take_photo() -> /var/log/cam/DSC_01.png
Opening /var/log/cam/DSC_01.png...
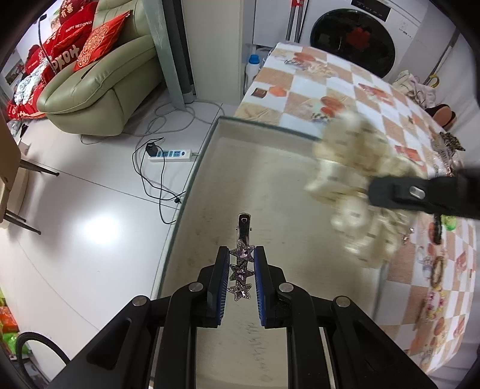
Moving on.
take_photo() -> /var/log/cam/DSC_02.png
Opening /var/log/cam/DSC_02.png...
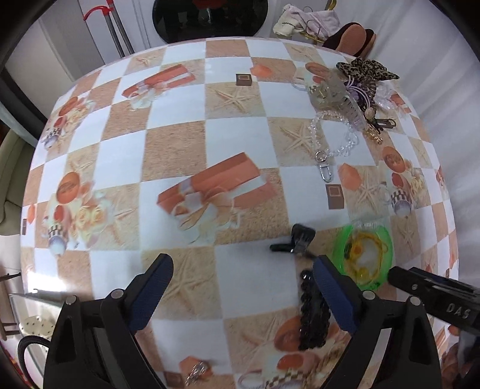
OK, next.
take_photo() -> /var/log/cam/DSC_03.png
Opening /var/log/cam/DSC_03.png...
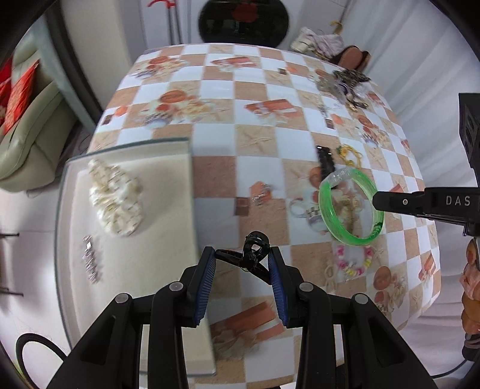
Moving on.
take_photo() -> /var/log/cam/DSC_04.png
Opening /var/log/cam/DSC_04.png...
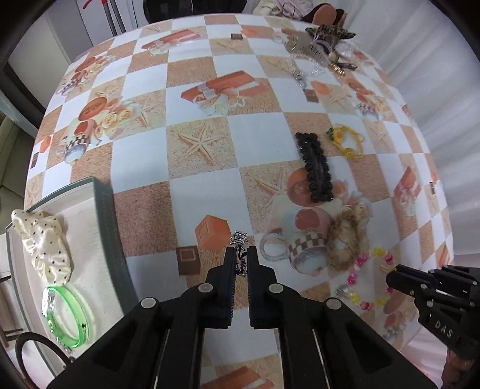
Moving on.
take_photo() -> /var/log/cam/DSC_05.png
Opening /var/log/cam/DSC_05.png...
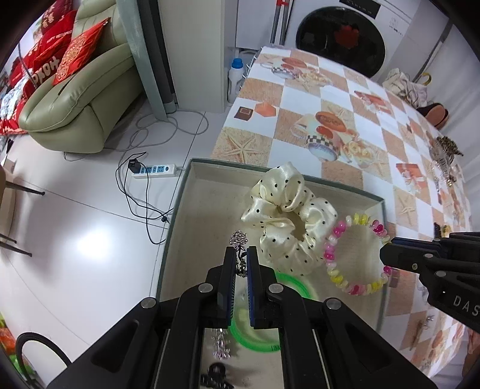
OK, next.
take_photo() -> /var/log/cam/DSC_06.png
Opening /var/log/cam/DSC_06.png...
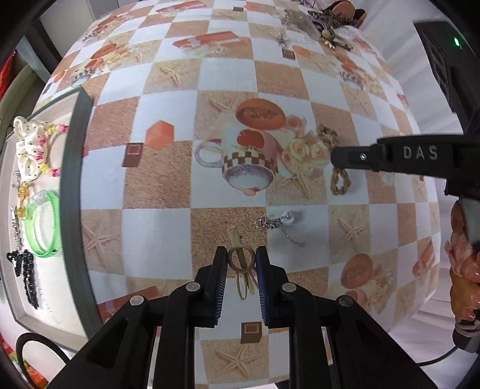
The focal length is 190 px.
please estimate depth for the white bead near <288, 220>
165 mm.
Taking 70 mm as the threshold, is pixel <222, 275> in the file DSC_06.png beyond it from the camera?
Yes.
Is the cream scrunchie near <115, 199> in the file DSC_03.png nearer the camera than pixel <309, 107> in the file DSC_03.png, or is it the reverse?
The cream scrunchie near <115, 199> in the file DSC_03.png.
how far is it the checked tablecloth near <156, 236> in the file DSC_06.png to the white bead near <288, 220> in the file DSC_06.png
119 mm.
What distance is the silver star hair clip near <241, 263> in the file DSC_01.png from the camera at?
127 mm.
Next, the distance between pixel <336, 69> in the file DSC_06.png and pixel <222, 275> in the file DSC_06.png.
327 mm.
